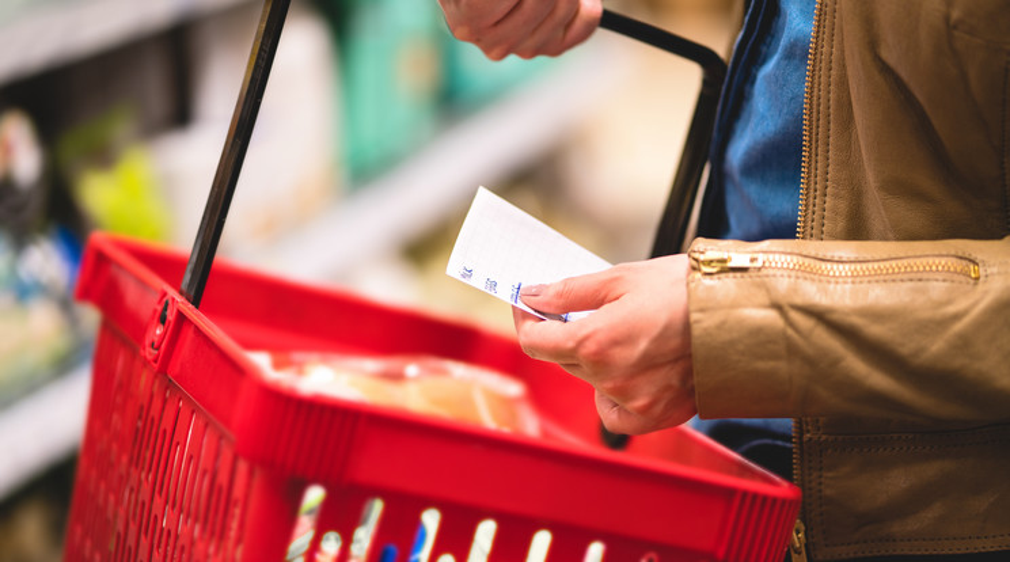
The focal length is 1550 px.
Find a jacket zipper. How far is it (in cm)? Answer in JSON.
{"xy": [835, 266], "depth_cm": 84.8}
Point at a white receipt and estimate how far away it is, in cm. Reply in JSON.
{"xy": [515, 253], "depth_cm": 90.2}
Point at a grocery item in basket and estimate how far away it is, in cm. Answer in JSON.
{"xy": [412, 384], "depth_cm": 107.2}
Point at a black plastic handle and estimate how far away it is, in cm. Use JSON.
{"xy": [690, 152], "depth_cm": 105.3}
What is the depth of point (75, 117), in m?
1.457
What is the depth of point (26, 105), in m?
1.389
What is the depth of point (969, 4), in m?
0.845
